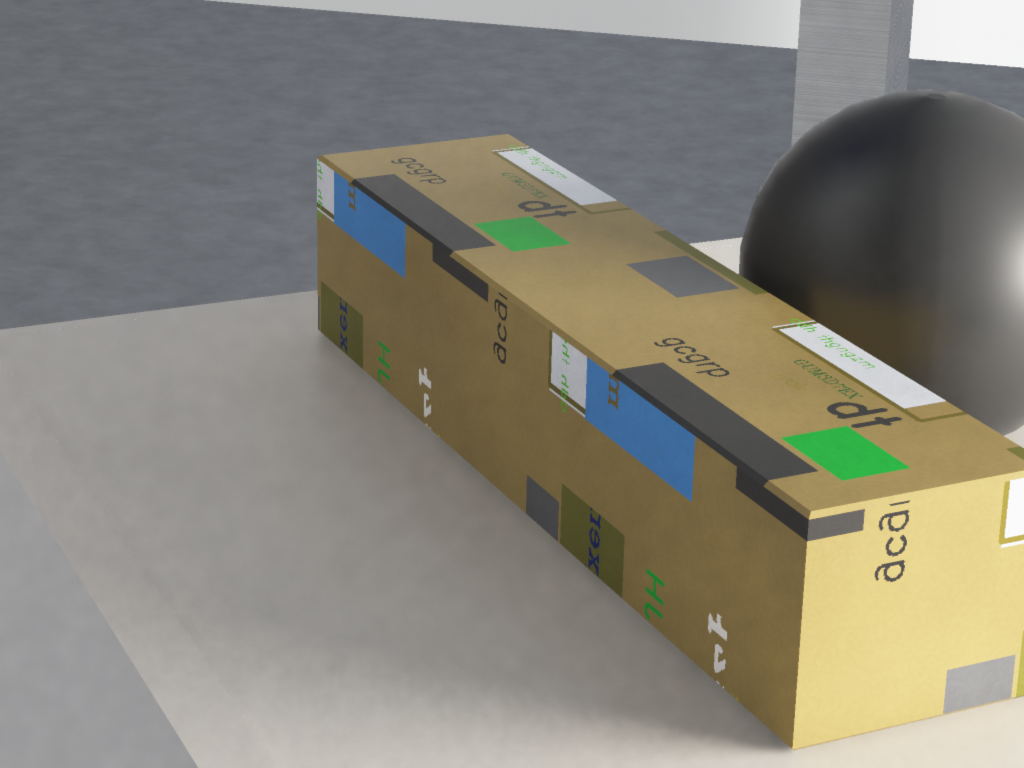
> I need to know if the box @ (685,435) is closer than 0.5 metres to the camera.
yes
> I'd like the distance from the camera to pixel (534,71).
4.98 metres
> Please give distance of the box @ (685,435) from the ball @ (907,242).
0.07 metres
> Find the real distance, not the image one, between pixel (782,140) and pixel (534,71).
0.62 metres
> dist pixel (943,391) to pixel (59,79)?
4.55 metres
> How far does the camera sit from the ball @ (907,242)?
0.44 metres
